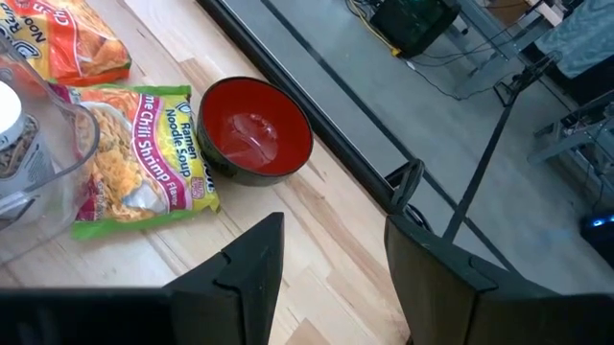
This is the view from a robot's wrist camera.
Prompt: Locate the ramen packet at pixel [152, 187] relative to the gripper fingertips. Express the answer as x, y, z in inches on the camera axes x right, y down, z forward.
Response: -5.4, -0.3, 5.7

